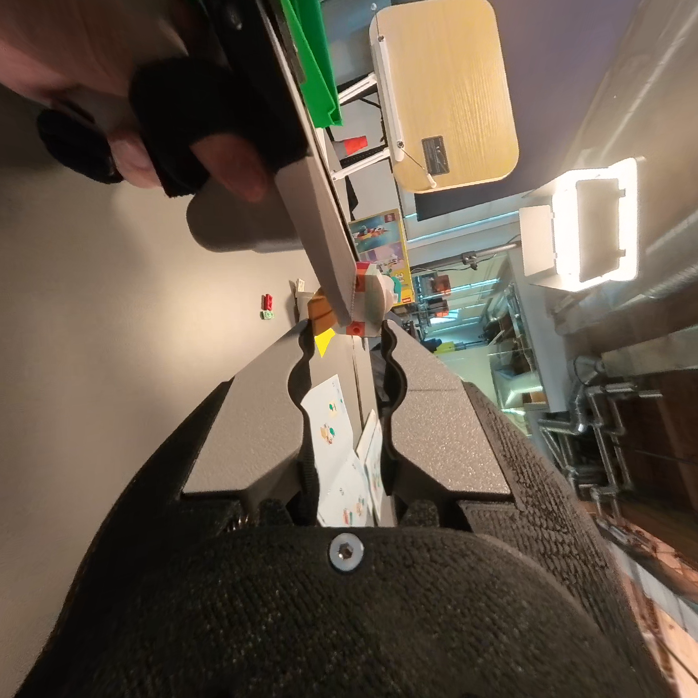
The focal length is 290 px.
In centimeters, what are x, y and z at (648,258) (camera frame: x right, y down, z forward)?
(259.0, -78.3, 253.7)

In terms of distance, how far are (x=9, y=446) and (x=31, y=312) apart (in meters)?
0.052

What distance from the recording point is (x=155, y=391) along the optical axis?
16.6cm

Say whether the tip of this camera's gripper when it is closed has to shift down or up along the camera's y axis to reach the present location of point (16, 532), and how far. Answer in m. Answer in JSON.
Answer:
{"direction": "down", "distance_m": 0.079}

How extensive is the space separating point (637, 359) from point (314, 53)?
13.412 ft

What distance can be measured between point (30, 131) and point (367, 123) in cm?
350.9

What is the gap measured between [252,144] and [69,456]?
14.5cm

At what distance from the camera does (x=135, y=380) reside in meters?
0.156

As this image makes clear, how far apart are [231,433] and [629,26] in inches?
86.38

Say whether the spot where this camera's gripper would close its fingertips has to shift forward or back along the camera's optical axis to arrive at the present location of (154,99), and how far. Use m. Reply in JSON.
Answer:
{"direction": "back", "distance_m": 0.060}

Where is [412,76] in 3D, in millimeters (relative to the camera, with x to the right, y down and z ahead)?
(117, -501, 539)

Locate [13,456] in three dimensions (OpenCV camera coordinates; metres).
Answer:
(-0.123, 0.039, 0.107)

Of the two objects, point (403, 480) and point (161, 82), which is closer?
point (403, 480)

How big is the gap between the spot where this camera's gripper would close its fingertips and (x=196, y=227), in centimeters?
7.9

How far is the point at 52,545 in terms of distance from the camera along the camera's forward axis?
4.44 inches

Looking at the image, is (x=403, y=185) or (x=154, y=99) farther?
(x=403, y=185)

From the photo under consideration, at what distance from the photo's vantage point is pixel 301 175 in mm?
99

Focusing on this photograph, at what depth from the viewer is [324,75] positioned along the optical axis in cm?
33.5

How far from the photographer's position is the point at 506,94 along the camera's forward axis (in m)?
0.544

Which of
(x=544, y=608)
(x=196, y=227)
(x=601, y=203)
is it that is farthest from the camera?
(x=601, y=203)

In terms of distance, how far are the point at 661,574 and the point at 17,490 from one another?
5.055 m

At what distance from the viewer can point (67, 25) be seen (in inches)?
3.47

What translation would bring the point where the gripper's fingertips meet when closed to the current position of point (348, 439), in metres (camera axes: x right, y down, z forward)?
(0.000, 0.157, 0.310)

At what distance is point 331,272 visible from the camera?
11.7 centimetres

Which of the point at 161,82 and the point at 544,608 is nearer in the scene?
the point at 544,608

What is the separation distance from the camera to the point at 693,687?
3.576 metres

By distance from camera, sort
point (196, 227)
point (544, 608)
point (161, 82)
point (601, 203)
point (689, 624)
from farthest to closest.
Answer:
point (689, 624)
point (601, 203)
point (196, 227)
point (161, 82)
point (544, 608)
